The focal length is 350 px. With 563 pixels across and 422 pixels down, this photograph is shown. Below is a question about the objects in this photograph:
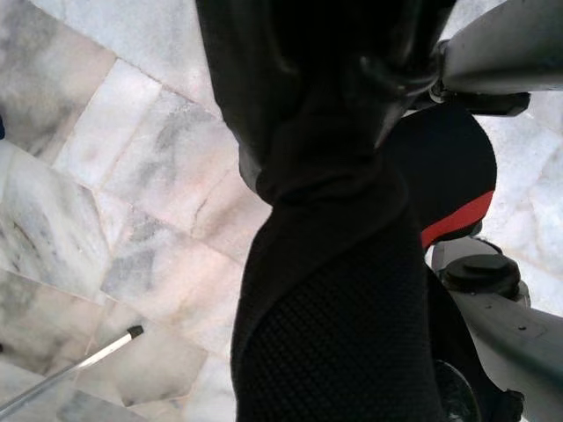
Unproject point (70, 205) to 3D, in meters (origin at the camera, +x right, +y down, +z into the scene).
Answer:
(-0.499, -0.030, 0.830)

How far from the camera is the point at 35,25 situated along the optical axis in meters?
0.733

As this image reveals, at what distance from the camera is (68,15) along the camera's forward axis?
71.9cm

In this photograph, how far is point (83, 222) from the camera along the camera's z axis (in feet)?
2.745

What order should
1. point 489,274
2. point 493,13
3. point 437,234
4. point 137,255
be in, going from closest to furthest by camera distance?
point 437,234
point 493,13
point 489,274
point 137,255

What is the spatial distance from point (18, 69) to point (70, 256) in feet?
1.433

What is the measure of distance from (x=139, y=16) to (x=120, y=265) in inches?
21.87

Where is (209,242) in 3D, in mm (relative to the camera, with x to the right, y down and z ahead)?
(-164, 56, 810)

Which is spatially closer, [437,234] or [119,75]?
[437,234]

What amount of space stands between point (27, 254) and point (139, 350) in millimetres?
373

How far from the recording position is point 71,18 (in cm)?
71.9

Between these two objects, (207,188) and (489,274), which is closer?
(489,274)

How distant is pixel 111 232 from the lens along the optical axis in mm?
833

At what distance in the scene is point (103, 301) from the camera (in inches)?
34.96

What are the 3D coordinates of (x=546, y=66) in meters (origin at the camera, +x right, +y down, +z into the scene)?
(0.157, -0.089, 0.205)

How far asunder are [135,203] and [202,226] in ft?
0.543

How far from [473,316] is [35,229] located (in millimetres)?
956

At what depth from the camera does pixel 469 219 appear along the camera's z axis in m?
0.172

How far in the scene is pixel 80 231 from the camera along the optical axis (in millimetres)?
844

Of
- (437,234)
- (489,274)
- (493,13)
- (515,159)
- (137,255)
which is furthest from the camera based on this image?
(137,255)

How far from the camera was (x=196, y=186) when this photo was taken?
0.778m

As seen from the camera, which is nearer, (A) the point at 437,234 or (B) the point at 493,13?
(A) the point at 437,234

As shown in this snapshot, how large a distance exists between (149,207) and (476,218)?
2.445 feet
